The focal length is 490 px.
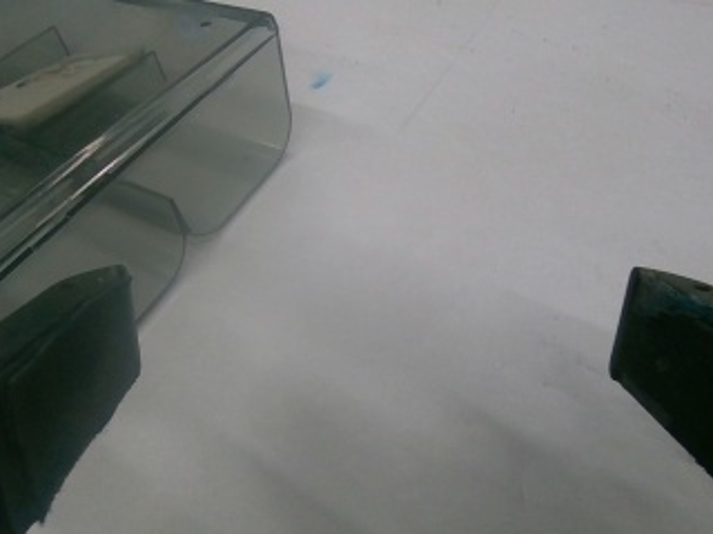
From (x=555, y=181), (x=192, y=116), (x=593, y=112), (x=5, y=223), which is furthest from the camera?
(x=593, y=112)

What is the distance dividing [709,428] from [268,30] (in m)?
0.144

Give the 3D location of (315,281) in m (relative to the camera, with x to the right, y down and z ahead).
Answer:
(-0.012, 0.004, 0.145)

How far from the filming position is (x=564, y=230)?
15.3cm

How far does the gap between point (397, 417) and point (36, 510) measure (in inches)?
3.07

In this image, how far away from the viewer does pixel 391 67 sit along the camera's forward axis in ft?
0.690

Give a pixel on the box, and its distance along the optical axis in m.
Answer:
[85,167], 0.109 m

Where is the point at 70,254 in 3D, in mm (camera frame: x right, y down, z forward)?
(-68, -3, 111)

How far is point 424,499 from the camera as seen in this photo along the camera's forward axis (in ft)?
0.350

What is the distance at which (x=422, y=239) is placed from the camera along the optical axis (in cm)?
15.3

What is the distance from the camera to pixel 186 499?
110 mm

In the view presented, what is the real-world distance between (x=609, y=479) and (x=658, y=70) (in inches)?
6.65

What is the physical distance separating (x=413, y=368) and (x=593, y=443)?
45mm

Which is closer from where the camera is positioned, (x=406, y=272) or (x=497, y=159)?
(x=406, y=272)

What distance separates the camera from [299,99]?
7.90 inches

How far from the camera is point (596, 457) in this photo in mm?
113

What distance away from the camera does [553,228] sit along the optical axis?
15.3 centimetres

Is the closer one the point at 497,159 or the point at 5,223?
the point at 5,223
